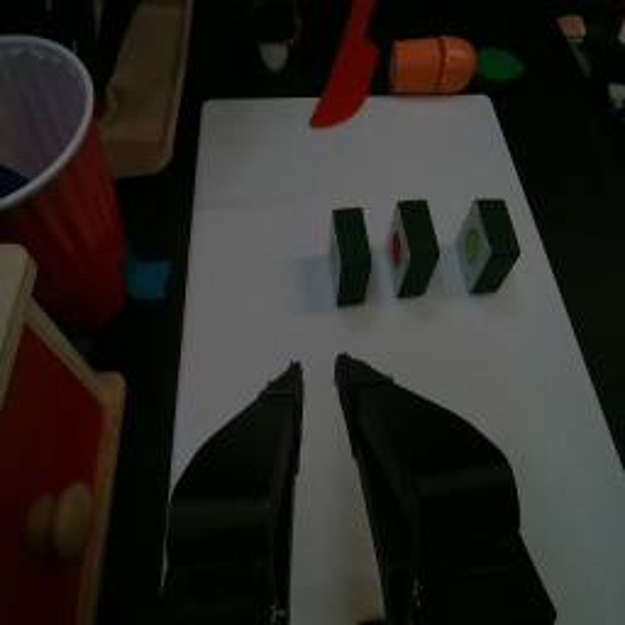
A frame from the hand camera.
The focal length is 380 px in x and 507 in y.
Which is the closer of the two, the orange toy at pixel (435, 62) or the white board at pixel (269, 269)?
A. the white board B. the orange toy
A.
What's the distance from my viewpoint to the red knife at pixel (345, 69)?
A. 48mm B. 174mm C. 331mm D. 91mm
C.
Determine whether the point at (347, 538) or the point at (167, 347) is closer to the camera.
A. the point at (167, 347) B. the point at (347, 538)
B.
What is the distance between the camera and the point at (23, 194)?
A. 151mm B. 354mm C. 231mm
A.
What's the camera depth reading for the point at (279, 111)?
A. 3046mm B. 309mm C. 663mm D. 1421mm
B.
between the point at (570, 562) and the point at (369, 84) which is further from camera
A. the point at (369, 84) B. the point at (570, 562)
A.
